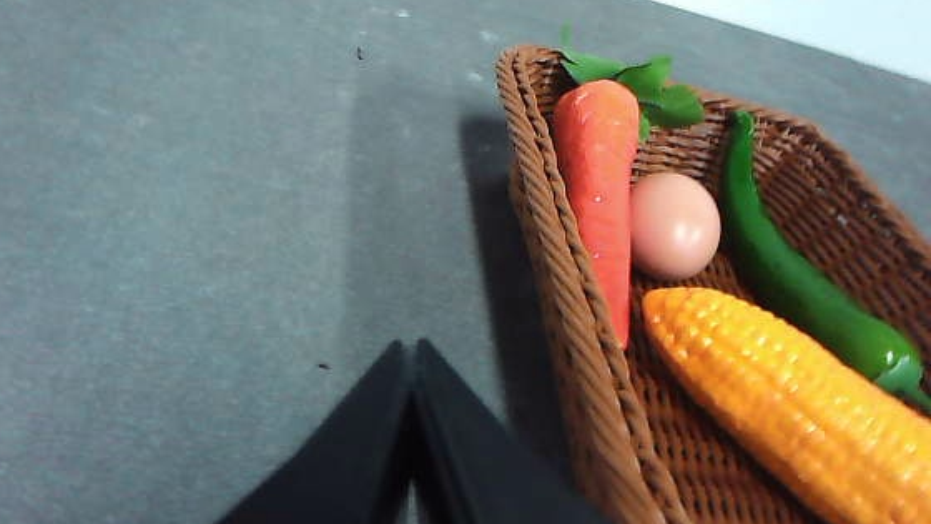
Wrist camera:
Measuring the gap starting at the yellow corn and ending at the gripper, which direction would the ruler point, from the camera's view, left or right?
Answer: Left.
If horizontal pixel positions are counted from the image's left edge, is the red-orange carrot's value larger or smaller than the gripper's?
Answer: Larger.
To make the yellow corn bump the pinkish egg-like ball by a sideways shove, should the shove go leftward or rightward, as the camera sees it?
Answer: Leftward.
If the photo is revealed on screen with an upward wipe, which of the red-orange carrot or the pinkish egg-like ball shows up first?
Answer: The pinkish egg-like ball.
